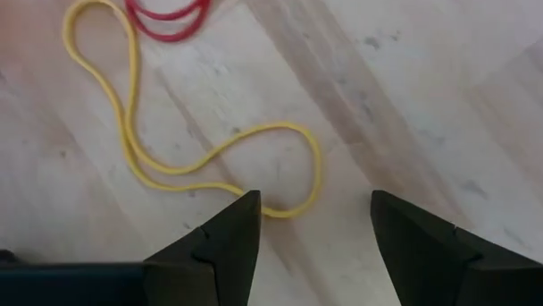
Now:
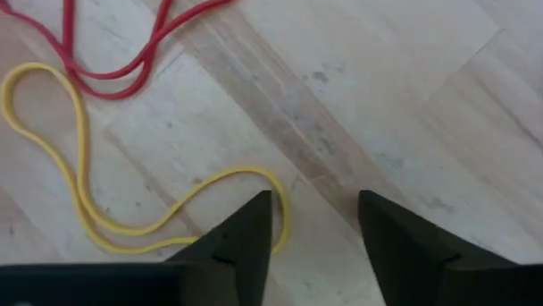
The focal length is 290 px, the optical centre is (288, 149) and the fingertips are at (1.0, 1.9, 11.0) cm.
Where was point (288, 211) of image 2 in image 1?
[320, 172]
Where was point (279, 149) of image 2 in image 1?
[321, 110]
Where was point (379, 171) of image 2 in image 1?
[417, 146]
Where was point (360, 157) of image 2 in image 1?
[400, 130]
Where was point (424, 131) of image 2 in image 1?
[470, 112]
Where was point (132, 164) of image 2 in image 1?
[177, 106]
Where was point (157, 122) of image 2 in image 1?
[206, 68]
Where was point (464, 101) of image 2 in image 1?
[518, 87]
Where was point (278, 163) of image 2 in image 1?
[317, 124]
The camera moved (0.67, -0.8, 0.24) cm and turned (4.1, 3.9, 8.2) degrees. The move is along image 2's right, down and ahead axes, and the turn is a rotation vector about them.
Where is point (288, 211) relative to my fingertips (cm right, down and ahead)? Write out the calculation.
In image 1: (320, 172)
Lens distortion: small
With the camera's turn undone = (320, 172) rotated by (-4.1, -3.9, -8.2) degrees = (305, 189)
Disparity in y = 189 − 211 = -22 px
Pixels from centre = 189 − 149 = 40 px
Depth = (focal length × move down − pixels from centre × move ahead) / disparity = (290 × (-0.8) − 40 × 0.24) / (-22) = (-232 − 9.6) / (-22) = -241.6 / (-22) = 11.0 cm
Right of the camera = (x − centre x) × depth / focal length = (288 − 288) × 11.0 / 290 = 0.0 cm
Down from the camera = (y − centre y) × depth / focal length = (211 − 149) × 11.0 / 290 = 2.4 cm
From the fingertips = (right, down, depth) − fingertips = (0.0, 2.4, 11.0) − (1.0, 1.9, 11.0) = (-1.0, 0.5, 0.0) cm
Would closing now pinch that exact spot? yes
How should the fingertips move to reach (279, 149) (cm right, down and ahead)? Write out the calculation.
In image 1: (321, 110)
Lens distortion: small
With the camera's turn undone = (321, 110) rotated by (-4.1, -3.9, -8.2) degrees = (297, 128)
Disparity in y = 128 − 149 = -21 px
Pixels from centre = 128 − 149 = -21 px
Depth = (focal length × move down − pixels from centre × move ahead) / disparity = (290 × (-0.8) − (-21) × 0.24) / (-21) = (-232 − (-5.04)) / (-21) = -226.96 / (-21) = 10.8 cm
Right of the camera = (x − centre x) × depth / focal length = (279 − 288) × 10.8 / 290 = -0.3 cm
Down from the camera = (y − centre y) × depth / focal length = (149 − 149) × 10.8 / 290 = 0.0 cm
From the fingertips = (right, down, depth) − fingertips = (-0.3, 0.0, 10.8) − (1.0, 1.9, 11.0) = (-1.3, -1.9, -0.2) cm
Would closing now pinch that exact spot? no
